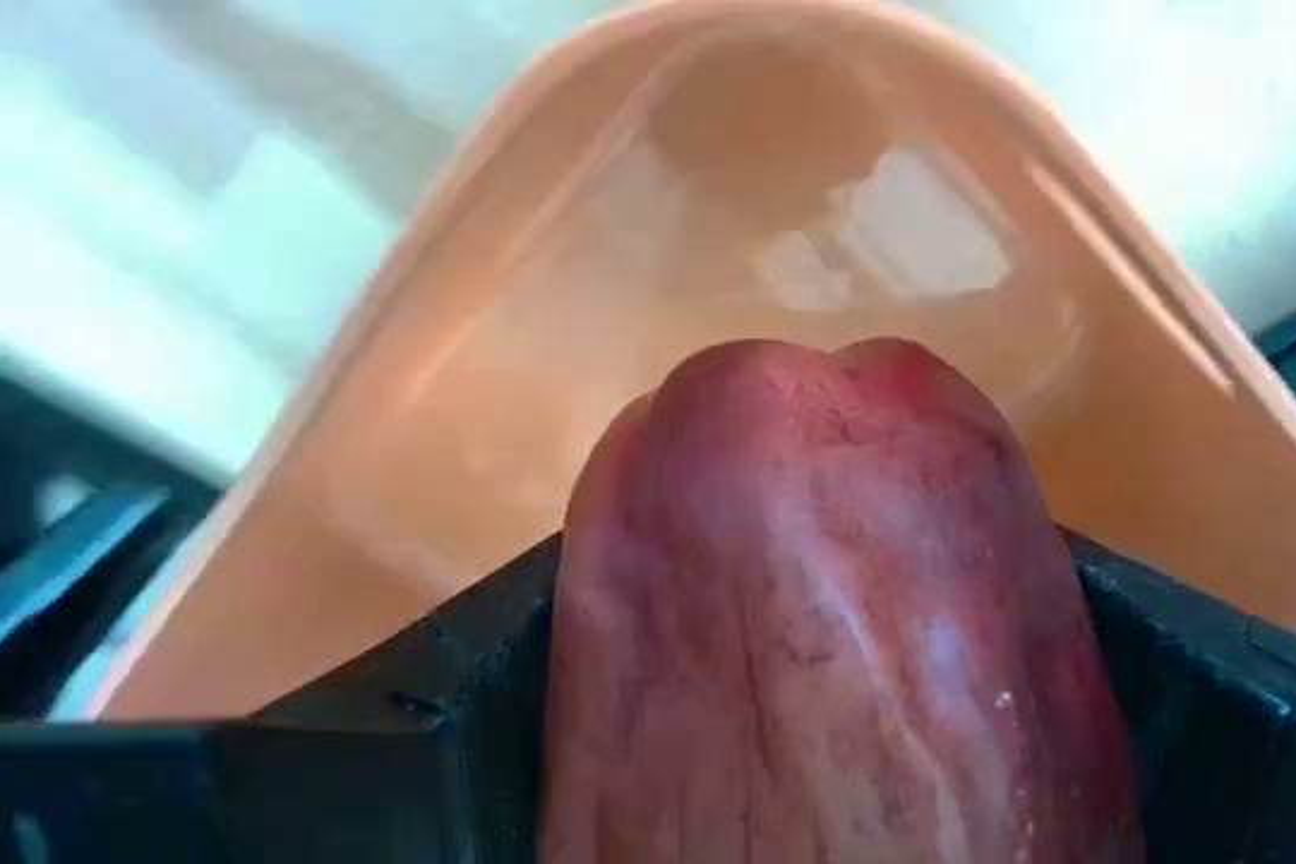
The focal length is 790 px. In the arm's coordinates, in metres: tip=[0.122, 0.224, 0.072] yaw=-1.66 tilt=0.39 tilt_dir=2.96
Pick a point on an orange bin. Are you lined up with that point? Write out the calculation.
Orange bin: pixel (759, 169)
Spot straight below the gripper: (828, 273)
Error right in the image ≈ -0.014 m
Error up in the image ≈ 0.021 m
Image right, in the arm's axes = (cos(yaw), sin(yaw)) = (cos(-1.66), sin(-1.66)) = (-0.089, -0.996)
Image up, in the arm's axes = (-sin(yaw), cos(yaw)) = (0.996, -0.089)
Move = error right × image right + error up × image up = -0.014 × (-0.089, -0.996) + 0.021 × (0.996, -0.089) = (0.022, 0.012) m
Target = tip + move = (0.122, 0.224) + (0.022, 0.012) = (0.144, 0.236) m
Distance to move = √(0.022² + 0.012²) = 0.025 m
Lined up (within 0.02 m)? 0.025 ≥ 0.02, so no
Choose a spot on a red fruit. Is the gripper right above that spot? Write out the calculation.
Red fruit: pixel (836, 704)
Spot straight below the gripper: (828, 273)
Error right in the image ≈ -0.003 m
Error up in the image ≈ 0.029 m (measured in the arm's xy plane; from this camera angle, the point appears below the landing spot)
Image right, in the arm's axes = (cos(yaw), sin(yaw)) = (cos(-1.66), sin(-1.66)) = (-0.089, -0.996)
Image up, in the arm's axes = (-sin(yaw), cos(yaw)) = (0.996, -0.089)
Move = error right × image right + error up × image up = -0.003 × (-0.089, -0.996) + 0.029 × (0.996, -0.089) = (0.029, 0.000) m
Target = tip + move = (0.122, 0.224) + (0.029, 0.000) = (0.151, 0.224) m
Distance to move = √(0.029² + 0.000²) = 0.029 m
Lined up (within 0.02 m)? 0.029 ≥ 0.02, so no
